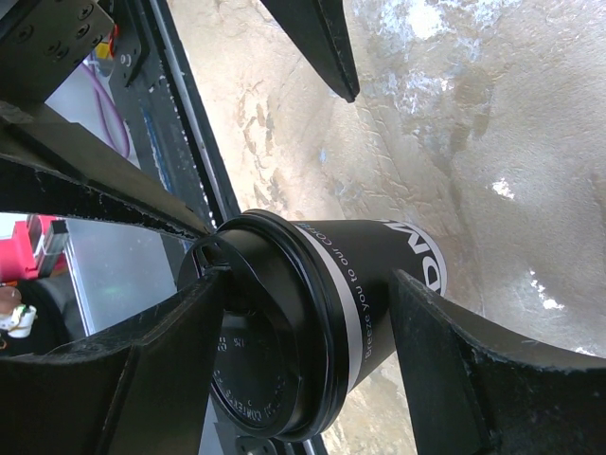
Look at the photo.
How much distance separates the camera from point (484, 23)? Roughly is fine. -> ~17 cm.
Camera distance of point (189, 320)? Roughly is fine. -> ~10 cm.
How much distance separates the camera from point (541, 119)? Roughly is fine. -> ~16 cm.
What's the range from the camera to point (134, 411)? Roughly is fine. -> ~7 cm.
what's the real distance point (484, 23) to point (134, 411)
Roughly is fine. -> ~20 cm.
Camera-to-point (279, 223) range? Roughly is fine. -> ~14 cm.
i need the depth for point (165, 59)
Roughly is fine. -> ~39 cm.
